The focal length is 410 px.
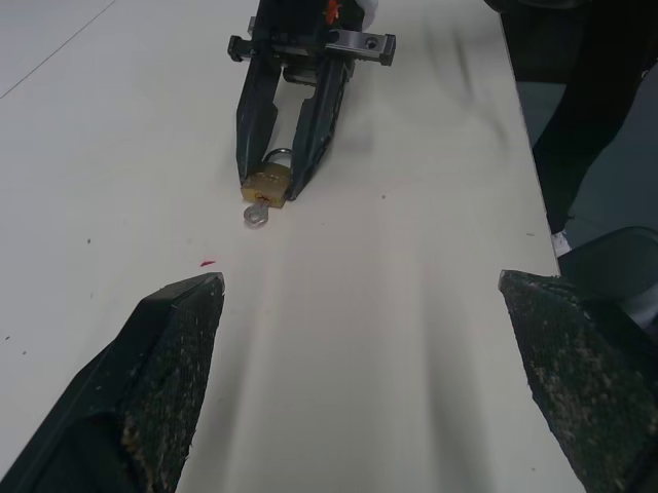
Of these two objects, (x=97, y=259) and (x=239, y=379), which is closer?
(x=239, y=379)

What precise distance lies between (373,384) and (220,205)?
0.122m

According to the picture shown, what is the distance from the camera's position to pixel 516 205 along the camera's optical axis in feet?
0.674

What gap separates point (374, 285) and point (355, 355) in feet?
0.112

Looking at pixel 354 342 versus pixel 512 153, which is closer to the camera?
pixel 354 342

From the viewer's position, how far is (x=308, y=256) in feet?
0.633

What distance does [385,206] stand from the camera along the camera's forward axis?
20.8 cm

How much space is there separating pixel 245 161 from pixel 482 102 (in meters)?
0.157

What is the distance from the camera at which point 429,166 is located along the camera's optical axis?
8.84 inches

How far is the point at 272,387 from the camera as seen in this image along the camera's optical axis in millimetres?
157

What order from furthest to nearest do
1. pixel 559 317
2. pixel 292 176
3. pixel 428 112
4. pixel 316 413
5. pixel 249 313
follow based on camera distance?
pixel 428 112 > pixel 292 176 > pixel 249 313 > pixel 316 413 > pixel 559 317

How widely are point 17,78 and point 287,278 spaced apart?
1.007 feet

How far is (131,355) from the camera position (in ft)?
0.208

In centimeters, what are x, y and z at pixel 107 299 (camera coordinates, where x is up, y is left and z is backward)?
(-2.4, 10.2, -18.7)

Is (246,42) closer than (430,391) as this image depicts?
No

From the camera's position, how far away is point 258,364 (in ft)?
0.534

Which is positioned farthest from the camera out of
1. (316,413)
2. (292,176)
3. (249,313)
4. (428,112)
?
(428,112)

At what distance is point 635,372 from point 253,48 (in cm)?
21.5

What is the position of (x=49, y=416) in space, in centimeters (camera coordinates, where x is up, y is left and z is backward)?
(-2.4, 4.0, -5.8)

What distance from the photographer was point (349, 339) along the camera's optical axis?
167 millimetres

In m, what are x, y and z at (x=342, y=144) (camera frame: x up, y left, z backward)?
(0.061, -0.008, -0.239)

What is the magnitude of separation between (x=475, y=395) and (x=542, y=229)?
0.093 metres

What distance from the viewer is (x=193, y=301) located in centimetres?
8.3
